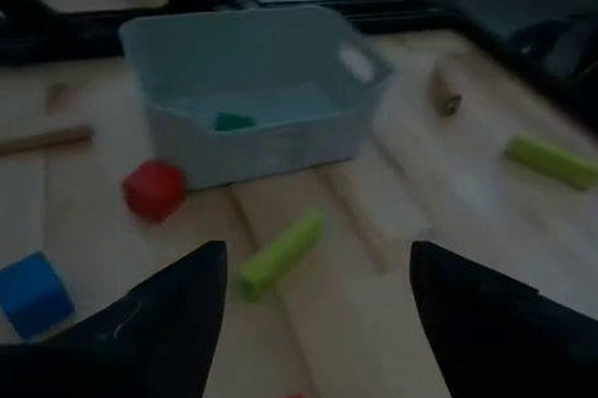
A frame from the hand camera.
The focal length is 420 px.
Query: Is the yellow-green bar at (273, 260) less likely than the light grey tray at (276, 65) to fit entirely within the robot hand?
Result: No.
Query: In a mirror-image copy of the picture, is the yellow-green bar farther left than the blue block at (27, 288)?
Result: Yes.
Query: A box must be placed so both the blue block at (27, 288) and the yellow-green bar are to its left in the image. Which one should it sit just beside, the blue block at (27, 288) or the yellow-green bar?
Result: The yellow-green bar.
Query: If each were laid down on its own shelf, which would need the shorter shelf, the light grey tray at (276, 65) or the yellow-green bar?
Result: The yellow-green bar.
